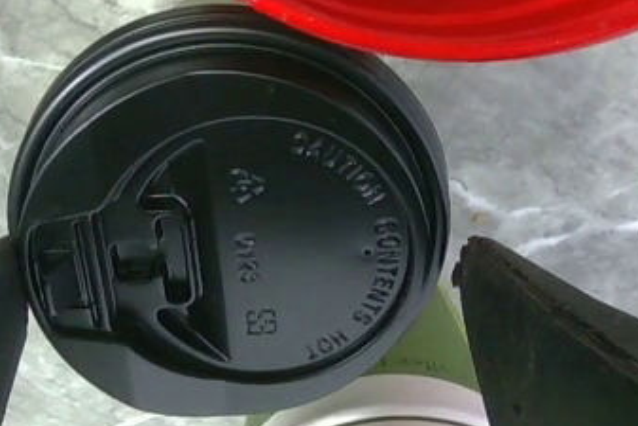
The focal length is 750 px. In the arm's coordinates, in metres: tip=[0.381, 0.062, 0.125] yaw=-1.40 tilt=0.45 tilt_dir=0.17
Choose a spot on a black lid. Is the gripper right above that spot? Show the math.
Black lid: pixel (228, 207)
Where the gripper would land: (243, 253)
Offset right in the image ≈ -0.002 m
Offset up in the image ≈ 0.016 m
Image right, in the arm's axes = (cos(yaw), sin(yaw)) = (cos(-1.40), sin(-1.40)) = (0.170, -0.985)
Image up, in the arm's axes = (-sin(yaw), cos(yaw)) = (0.985, 0.170)
Move = offset right · image right + offset up · image up = -0.002 · (0.170, -0.985) + 0.016 · (0.985, 0.170) = (0.015, 0.005) m
New position = tip + move = (0.381, 0.062) + (0.015, 0.005) = (0.396, 0.067) m
Length of the move = √(0.015² + 0.005²) = 0.016 m
Lined up (within 0.02 m)? 0.016 < 0.02, so yes
